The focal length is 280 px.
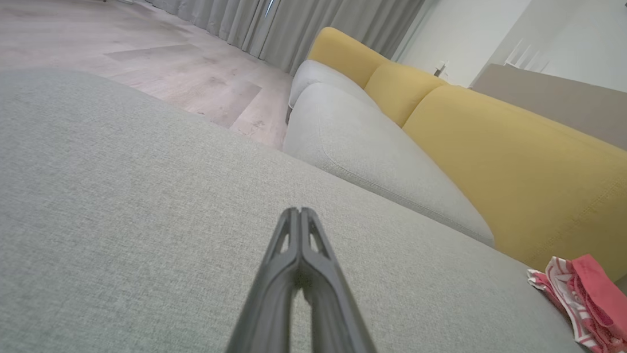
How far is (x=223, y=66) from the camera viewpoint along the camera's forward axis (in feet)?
7.477

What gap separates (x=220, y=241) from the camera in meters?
0.203

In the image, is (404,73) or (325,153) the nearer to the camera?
(325,153)

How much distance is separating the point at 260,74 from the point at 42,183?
2.709m

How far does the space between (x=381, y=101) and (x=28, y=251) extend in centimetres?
219.7

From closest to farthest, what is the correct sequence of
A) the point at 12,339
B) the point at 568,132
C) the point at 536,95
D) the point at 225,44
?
1. the point at 12,339
2. the point at 568,132
3. the point at 536,95
4. the point at 225,44

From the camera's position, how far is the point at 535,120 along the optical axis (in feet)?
3.076

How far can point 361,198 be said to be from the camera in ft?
1.347

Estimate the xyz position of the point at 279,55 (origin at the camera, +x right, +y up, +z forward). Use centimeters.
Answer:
(-40.9, 145.4, 345.8)

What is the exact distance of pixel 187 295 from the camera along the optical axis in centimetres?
15.8

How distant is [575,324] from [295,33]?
11.727ft

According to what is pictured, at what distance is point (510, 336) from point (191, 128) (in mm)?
426

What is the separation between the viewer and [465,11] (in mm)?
2279

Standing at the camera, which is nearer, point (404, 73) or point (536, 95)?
point (536, 95)

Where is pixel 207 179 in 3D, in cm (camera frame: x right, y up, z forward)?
(-10.0, -0.3, 25.9)

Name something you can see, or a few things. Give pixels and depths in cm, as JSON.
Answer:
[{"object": "garment", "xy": [595, 308], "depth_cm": 36.0}]

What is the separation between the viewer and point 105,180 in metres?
0.201

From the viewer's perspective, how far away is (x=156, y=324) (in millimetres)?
138
